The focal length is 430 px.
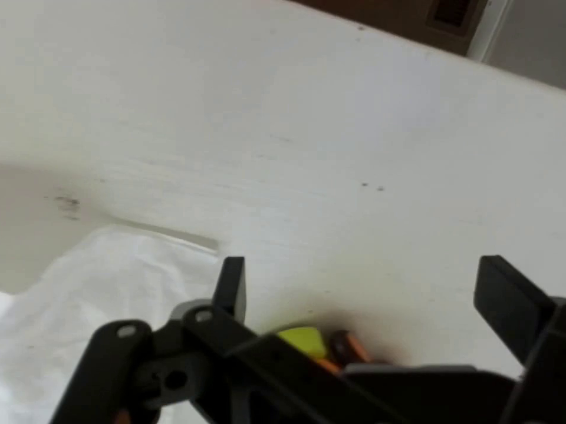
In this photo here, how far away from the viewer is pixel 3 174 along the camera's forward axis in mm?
197

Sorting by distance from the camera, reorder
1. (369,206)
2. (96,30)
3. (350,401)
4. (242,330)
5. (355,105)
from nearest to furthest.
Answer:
1. (350,401)
2. (242,330)
3. (96,30)
4. (355,105)
5. (369,206)

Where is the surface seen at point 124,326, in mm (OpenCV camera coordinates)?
(-39, 28, 107)

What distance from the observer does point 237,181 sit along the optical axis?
0.216 metres

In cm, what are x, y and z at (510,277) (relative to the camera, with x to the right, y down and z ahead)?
(7.3, 2.1, 13.8)

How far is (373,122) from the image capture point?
0.699 ft

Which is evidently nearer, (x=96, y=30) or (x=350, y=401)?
(x=350, y=401)

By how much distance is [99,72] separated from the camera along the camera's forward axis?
18.5cm

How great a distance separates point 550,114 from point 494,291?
0.130 meters

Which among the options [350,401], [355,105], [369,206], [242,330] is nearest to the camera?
[350,401]

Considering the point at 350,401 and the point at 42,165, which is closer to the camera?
the point at 350,401

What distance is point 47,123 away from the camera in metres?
0.191

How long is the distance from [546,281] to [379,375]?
23.1cm

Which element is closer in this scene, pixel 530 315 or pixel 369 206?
pixel 530 315

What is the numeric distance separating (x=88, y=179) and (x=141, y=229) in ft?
0.115

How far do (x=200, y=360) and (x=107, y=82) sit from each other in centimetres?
13.4

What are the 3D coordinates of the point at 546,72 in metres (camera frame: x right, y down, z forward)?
(0.728, -0.386, 1.203)

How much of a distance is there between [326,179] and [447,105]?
7.0cm

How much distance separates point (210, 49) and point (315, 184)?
0.269 ft

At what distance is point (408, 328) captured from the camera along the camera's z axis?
0.273 meters

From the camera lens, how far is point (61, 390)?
238 mm

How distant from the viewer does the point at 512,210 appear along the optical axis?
0.248 metres

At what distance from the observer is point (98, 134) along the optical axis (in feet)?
0.643
